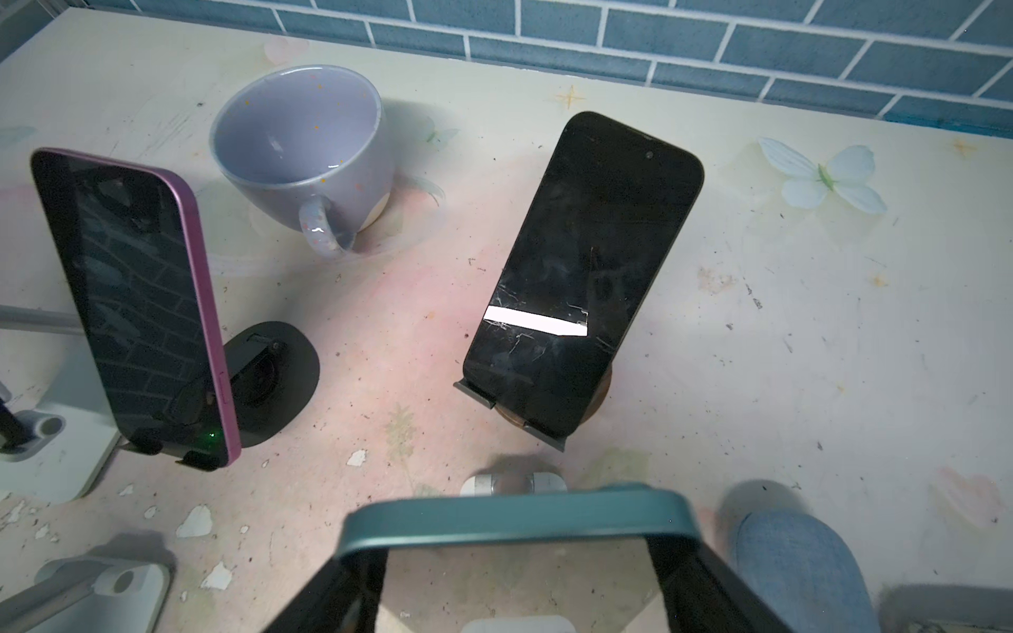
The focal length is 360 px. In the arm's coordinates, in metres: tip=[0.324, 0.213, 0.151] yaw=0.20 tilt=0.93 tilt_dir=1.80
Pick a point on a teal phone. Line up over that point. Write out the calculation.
Teal phone: at (515, 512)
Going straight down, the gripper lands at: (511, 535)
Offset right in the image ~ 0.002 m
Offset up in the image ~ 0.005 m
Image right, in the arm's axes = (cos(yaw), sin(yaw)) = (cos(0.20), sin(0.20)) = (0.980, 0.199)
Image up, in the arm's axes = (-sin(yaw), cos(yaw)) = (-0.199, 0.980)
Move = offset right * image right + offset up * image up = 0.002 * (0.980, 0.199) + 0.005 * (-0.199, 0.980) = (0.001, 0.005) m
Target = tip + move = (0.324, 0.213) + (0.001, 0.005) = (0.325, 0.218) m
Distance to move = sqrt(0.001**2 + 0.005**2) = 0.005 m
Lined up to begin with (within 0.02 m)? 0.005 < 0.02, so yes
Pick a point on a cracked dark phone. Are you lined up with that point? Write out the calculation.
Cracked dark phone: at (581, 275)
Going straight down, the gripper lands at: (511, 535)
Offset right in the image ~ 0.034 m
Offset up in the image ~ 0.108 m
Image right, in the arm's axes = (cos(yaw), sin(yaw)) = (cos(0.20), sin(0.20)) = (0.980, 0.199)
Image up, in the arm's axes = (-sin(yaw), cos(yaw)) = (-0.199, 0.980)
Move = offset right * image right + offset up * image up = 0.034 * (0.980, 0.199) + 0.108 * (-0.199, 0.980) = (0.012, 0.113) m
Target = tip + move = (0.324, 0.213) + (0.012, 0.113) = (0.336, 0.326) m
Distance to move = sqrt(0.012**2 + 0.113**2) = 0.114 m
Lined up (within 0.02 m)? 0.114 >= 0.02, so no
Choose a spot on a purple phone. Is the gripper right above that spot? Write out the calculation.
Purple phone: at (138, 296)
Going straight down, the gripper lands at: (511, 535)
Offset right in the image ~ -0.177 m
Offset up in the image ~ 0.094 m
Image right, in the arm's axes = (cos(yaw), sin(yaw)) = (cos(0.20), sin(0.20)) = (0.980, 0.199)
Image up, in the arm's axes = (-sin(yaw), cos(yaw)) = (-0.199, 0.980)
Move = offset right * image right + offset up * image up = -0.177 * (0.980, 0.199) + 0.094 * (-0.199, 0.980) = (-0.192, 0.057) m
Target = tip + move = (0.324, 0.213) + (-0.192, 0.057) = (0.132, 0.270) m
Distance to move = sqrt((-0.192)**2 + 0.057**2) = 0.200 m
Lined up (within 0.02 m)? 0.200 >= 0.02, so no
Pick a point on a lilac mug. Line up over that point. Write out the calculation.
Lilac mug: at (299, 149)
Going straight down, the gripper lands at: (511, 535)
Offset right in the image ~ -0.172 m
Offset up in the image ~ 0.254 m
Image right, in the arm's axes = (cos(yaw), sin(yaw)) = (cos(0.20), sin(0.20)) = (0.980, 0.199)
Image up, in the arm's axes = (-sin(yaw), cos(yaw)) = (-0.199, 0.980)
Move = offset right * image right + offset up * image up = -0.172 * (0.980, 0.199) + 0.254 * (-0.199, 0.980) = (-0.219, 0.215) m
Target = tip + move = (0.324, 0.213) + (-0.219, 0.215) = (0.105, 0.428) m
Distance to move = sqrt((-0.219)**2 + 0.215**2) = 0.307 m
Lined up to begin with (within 0.02 m)? 0.307 >= 0.02, so no
